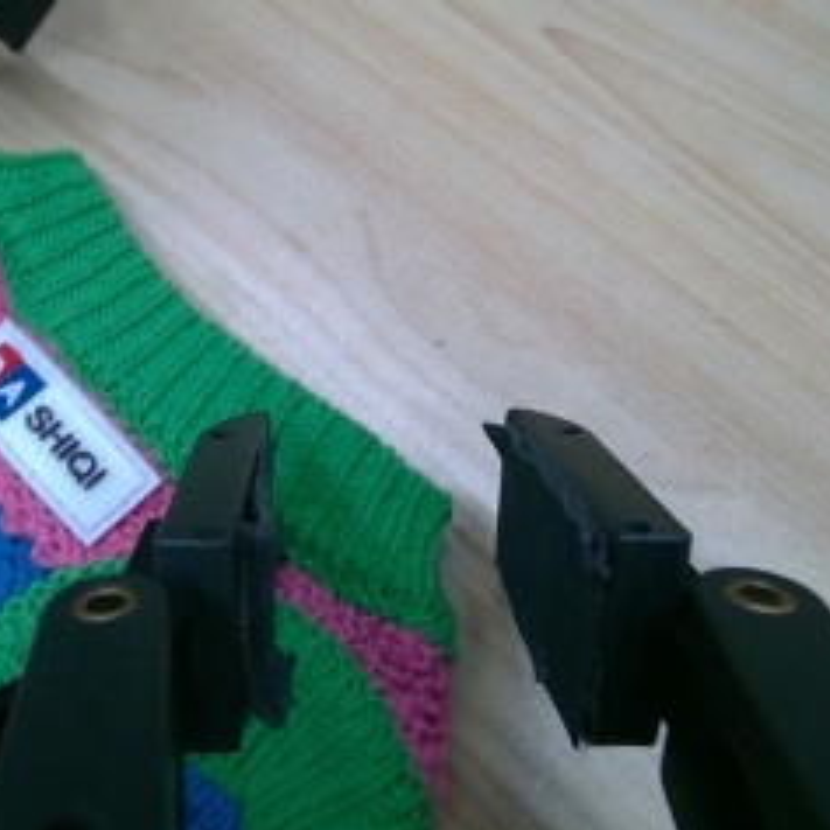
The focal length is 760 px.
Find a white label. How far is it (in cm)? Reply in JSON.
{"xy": [54, 436], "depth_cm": 10.3}
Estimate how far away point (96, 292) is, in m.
0.118
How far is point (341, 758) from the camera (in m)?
0.088
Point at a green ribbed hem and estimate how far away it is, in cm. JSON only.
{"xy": [180, 376], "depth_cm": 11.0}
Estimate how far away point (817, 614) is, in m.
0.062
